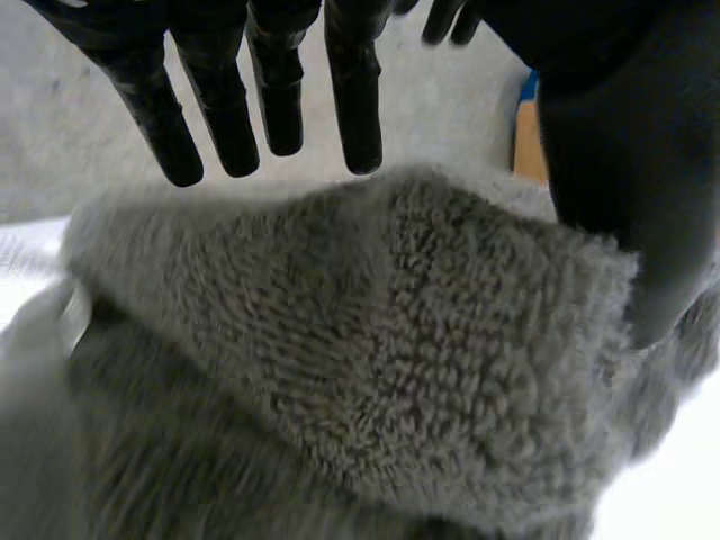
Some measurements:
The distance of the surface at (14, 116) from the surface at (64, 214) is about 4.6 inches.
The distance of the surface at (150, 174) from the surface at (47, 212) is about 5.2 inches.
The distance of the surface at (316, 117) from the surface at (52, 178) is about 16.5 inches.
